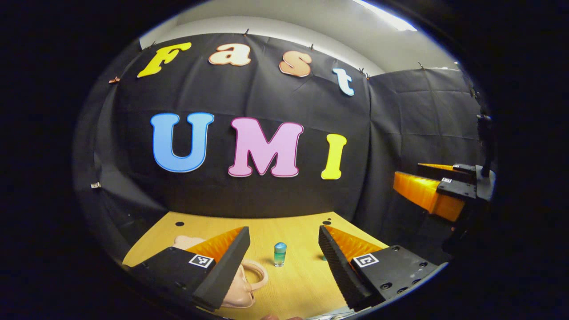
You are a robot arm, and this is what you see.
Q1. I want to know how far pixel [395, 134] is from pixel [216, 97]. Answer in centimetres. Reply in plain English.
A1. Approximately 119.1 cm.

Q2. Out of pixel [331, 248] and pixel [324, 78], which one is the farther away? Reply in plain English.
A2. Pixel [324, 78] is the farther one.

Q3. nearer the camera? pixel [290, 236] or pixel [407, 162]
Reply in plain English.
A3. Pixel [290, 236] is in front.

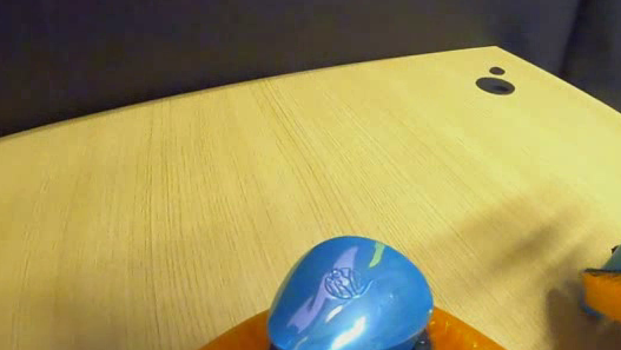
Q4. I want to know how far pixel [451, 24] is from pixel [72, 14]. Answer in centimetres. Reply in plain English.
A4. Approximately 50.9 cm.

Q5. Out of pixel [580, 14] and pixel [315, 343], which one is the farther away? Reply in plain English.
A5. Pixel [580, 14] is the farther one.

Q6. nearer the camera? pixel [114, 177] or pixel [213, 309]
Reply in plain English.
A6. Pixel [213, 309] is in front.

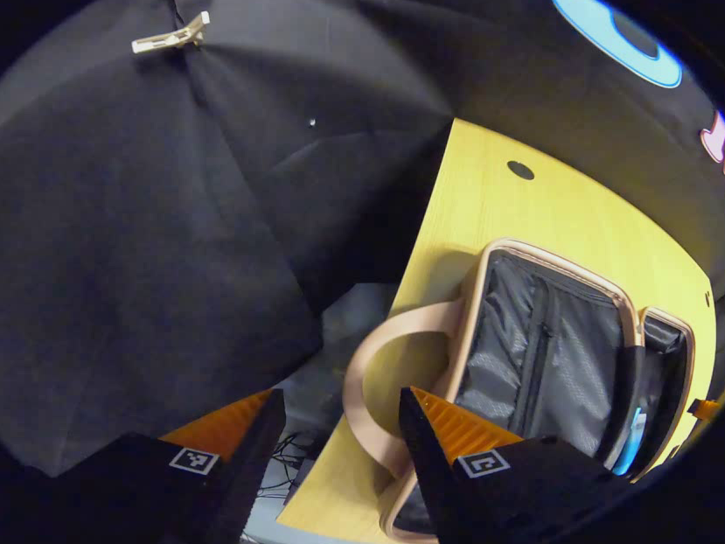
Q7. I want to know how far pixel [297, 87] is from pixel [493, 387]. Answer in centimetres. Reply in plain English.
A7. Approximately 45.2 cm.

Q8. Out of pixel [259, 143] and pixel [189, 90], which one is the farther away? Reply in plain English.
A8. Pixel [259, 143] is the farther one.

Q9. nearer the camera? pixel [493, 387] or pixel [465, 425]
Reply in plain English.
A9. Pixel [465, 425] is in front.

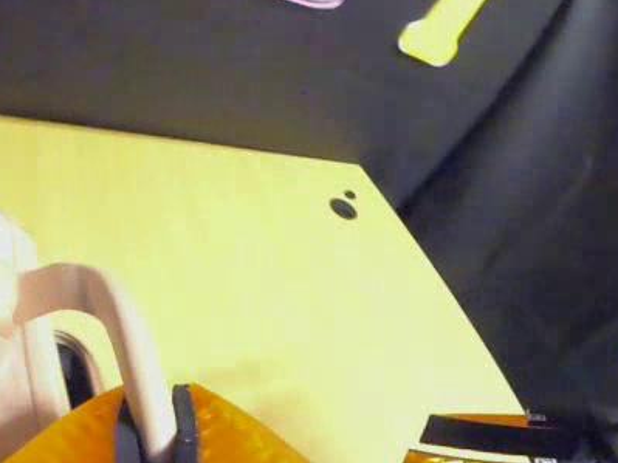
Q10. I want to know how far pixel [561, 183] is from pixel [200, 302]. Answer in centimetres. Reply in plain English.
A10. Approximately 82.1 cm.

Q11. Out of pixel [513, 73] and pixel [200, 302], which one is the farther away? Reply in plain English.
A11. Pixel [513, 73] is the farther one.

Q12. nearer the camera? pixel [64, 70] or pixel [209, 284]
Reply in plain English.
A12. Pixel [64, 70] is in front.

